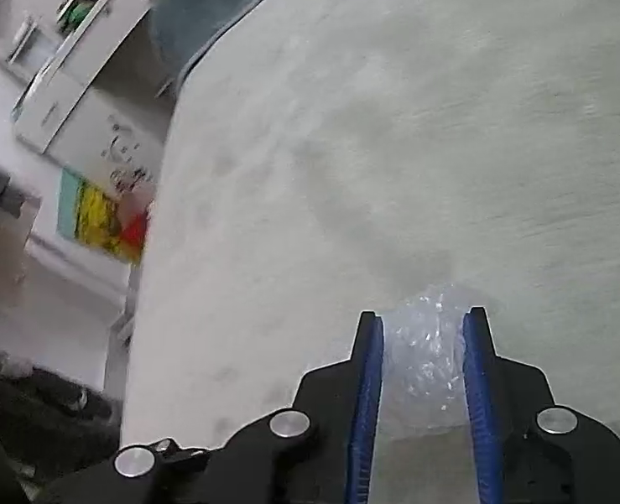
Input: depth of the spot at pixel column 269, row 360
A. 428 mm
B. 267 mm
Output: B
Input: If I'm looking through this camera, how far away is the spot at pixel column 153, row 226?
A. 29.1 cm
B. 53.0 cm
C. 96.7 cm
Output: B
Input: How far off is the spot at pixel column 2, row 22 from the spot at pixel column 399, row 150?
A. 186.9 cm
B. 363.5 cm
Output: A
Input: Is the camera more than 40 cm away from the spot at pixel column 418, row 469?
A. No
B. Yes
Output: A
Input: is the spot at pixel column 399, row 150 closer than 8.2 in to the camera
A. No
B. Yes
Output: A
